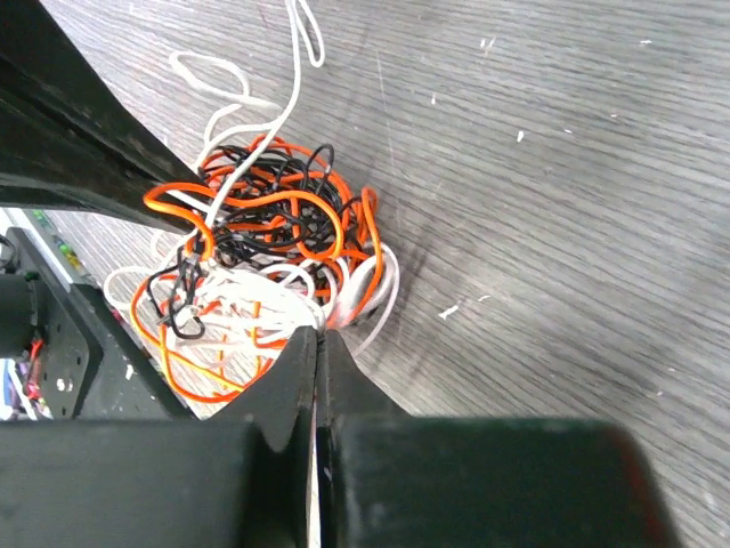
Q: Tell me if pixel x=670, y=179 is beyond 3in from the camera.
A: Yes.
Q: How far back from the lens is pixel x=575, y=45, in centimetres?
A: 14.4cm.
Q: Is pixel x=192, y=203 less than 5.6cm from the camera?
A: No.
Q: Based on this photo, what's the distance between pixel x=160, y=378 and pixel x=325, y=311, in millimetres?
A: 168mm.
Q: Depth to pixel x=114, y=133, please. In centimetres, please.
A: 10.9cm.
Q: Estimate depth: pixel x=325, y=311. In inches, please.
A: 6.1in.
